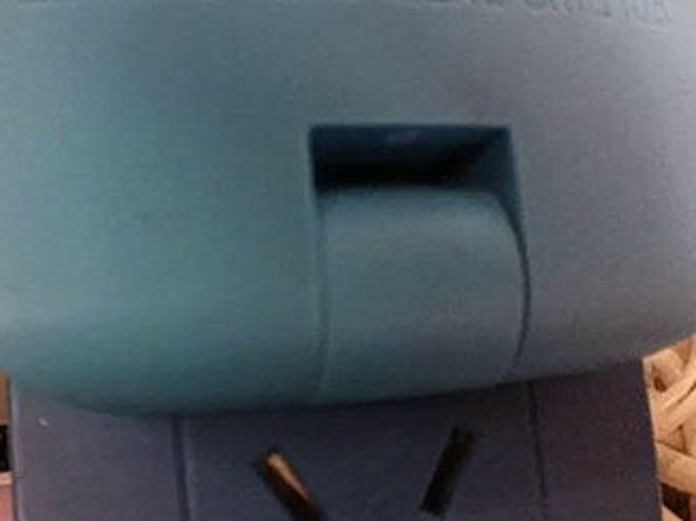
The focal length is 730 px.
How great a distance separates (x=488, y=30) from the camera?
0.050 m

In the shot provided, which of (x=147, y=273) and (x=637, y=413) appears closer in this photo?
(x=147, y=273)

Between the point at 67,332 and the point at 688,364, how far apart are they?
135 mm

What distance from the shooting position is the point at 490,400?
0.198 ft

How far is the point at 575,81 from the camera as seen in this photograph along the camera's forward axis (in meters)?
0.052

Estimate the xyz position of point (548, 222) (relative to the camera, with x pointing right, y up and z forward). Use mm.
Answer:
(14, 3, 50)

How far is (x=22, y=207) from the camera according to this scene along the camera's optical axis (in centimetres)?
4.0

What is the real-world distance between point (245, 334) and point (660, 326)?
3.2cm

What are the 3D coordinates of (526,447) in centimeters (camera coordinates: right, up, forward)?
(1.6, -1.6, 6.1)

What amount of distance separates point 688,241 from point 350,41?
0.099 ft

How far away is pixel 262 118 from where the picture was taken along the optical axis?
45mm

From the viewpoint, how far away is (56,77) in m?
0.042

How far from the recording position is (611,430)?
2.50 inches

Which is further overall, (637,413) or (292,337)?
(637,413)

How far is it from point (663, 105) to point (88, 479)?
5.3cm

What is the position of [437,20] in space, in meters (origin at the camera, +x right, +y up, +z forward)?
(0.007, 0.017, 0.049)

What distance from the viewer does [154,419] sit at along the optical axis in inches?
2.08

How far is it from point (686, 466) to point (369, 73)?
131 millimetres

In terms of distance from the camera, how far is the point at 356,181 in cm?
5.4
